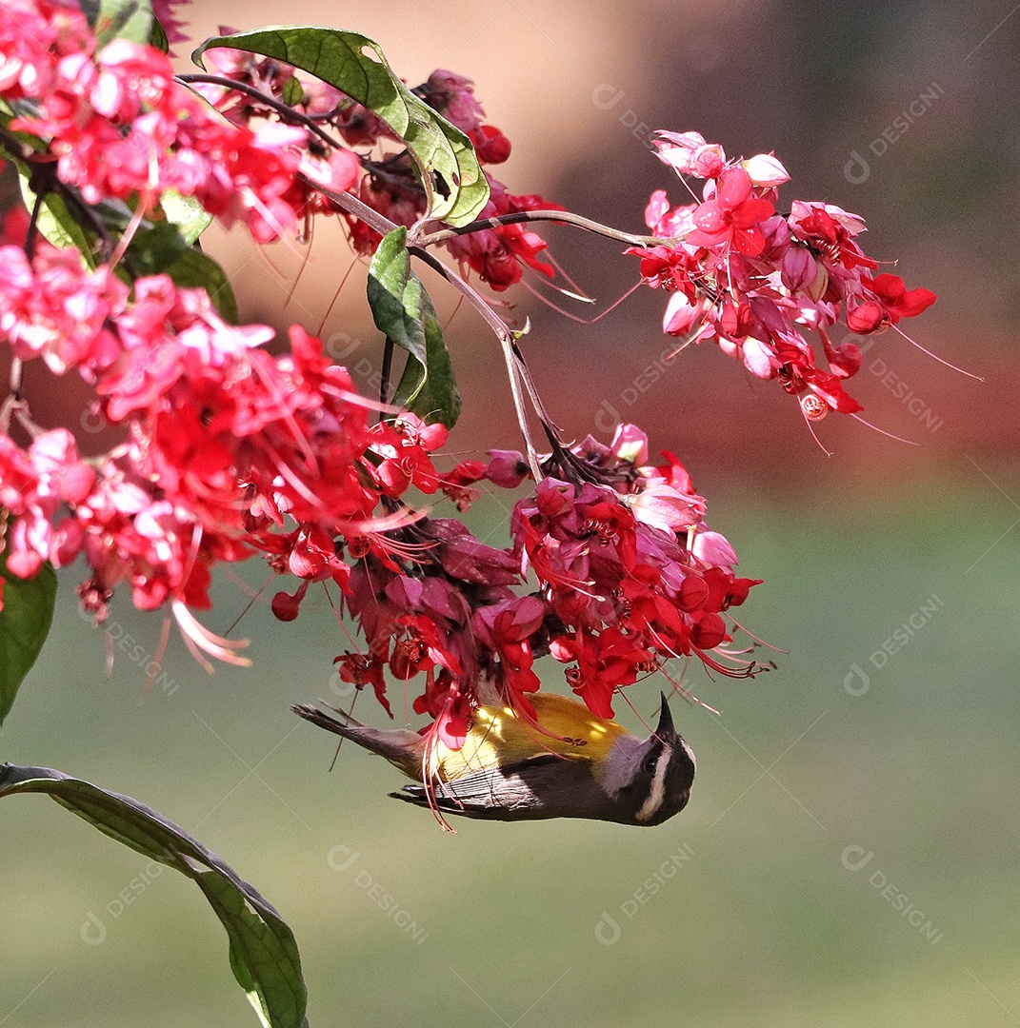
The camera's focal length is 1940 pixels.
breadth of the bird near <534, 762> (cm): 3.6
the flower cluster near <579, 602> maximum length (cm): 9.2
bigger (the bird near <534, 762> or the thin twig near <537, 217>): bird
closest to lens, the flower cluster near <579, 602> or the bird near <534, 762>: flower cluster
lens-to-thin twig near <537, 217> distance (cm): 44.9
